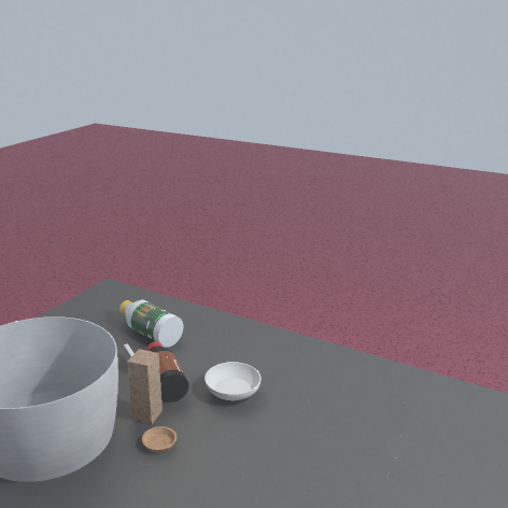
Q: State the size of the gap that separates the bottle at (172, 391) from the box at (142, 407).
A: 1 centimetre
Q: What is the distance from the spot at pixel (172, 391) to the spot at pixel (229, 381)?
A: 10 centimetres
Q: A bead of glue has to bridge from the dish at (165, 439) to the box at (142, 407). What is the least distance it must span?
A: 2 centimetres
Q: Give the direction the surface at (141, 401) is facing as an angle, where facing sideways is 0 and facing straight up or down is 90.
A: 0 deg
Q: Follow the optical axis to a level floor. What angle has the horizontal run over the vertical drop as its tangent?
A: 67 deg
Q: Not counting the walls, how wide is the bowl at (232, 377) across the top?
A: 9 centimetres
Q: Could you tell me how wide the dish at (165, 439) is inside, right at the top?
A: 4 centimetres
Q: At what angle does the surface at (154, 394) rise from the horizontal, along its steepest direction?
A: 89 deg
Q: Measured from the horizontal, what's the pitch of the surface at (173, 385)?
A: 90 deg
